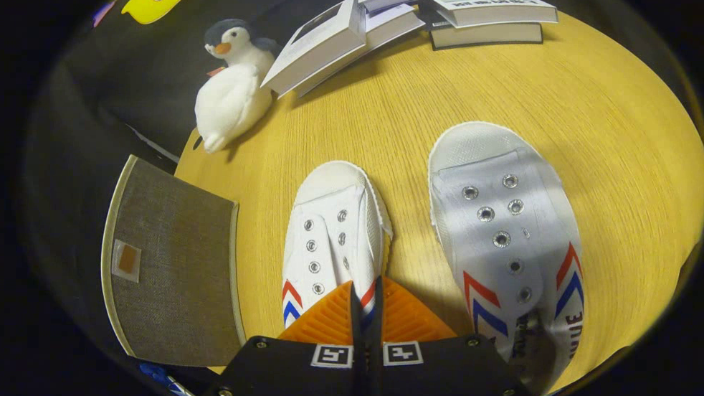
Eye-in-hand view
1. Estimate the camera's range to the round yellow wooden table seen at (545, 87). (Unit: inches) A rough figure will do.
about 6 in
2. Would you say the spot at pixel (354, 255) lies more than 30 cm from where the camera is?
no
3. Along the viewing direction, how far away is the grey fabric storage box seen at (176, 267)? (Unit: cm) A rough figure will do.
about 19 cm
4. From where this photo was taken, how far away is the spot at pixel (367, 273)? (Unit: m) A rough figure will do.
about 0.13 m
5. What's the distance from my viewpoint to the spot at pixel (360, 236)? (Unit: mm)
about 147 mm
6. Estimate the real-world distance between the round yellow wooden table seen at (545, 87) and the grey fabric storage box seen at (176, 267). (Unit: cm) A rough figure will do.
about 45 cm
